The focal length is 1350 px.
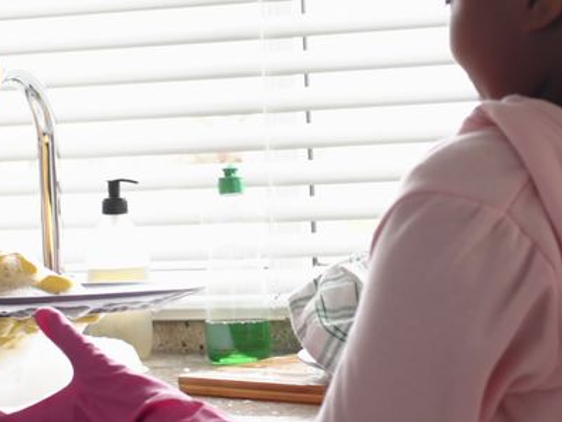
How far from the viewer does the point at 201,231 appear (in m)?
1.92

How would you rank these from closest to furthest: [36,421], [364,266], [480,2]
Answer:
1. [480,2]
2. [36,421]
3. [364,266]

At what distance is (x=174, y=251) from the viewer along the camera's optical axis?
1.92 metres

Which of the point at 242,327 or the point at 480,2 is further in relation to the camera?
the point at 242,327

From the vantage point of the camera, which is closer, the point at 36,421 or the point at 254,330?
the point at 36,421

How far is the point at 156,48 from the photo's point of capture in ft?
6.40

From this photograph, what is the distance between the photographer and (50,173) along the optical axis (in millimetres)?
1640

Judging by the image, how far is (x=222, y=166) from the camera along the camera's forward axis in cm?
180

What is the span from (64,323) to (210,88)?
3.07 ft

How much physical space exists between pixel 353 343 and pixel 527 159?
142mm

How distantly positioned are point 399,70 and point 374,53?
6 cm

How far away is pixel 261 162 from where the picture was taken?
1.86 m

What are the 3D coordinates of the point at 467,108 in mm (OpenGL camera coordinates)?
(248, 136, -1793)

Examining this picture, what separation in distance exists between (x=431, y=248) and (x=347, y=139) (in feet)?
3.58

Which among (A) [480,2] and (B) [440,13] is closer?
(A) [480,2]

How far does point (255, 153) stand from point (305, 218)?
4.8 inches

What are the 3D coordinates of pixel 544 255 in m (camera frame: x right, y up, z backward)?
(0.14, -0.02, -0.72)

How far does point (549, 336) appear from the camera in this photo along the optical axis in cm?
73

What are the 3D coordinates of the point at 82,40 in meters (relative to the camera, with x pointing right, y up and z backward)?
(-0.28, 0.24, -1.90)

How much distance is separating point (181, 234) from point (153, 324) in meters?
0.13

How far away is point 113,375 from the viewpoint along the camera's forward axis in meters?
0.99

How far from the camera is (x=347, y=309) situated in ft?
4.83

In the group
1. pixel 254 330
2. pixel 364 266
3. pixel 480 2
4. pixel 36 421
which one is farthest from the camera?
pixel 254 330
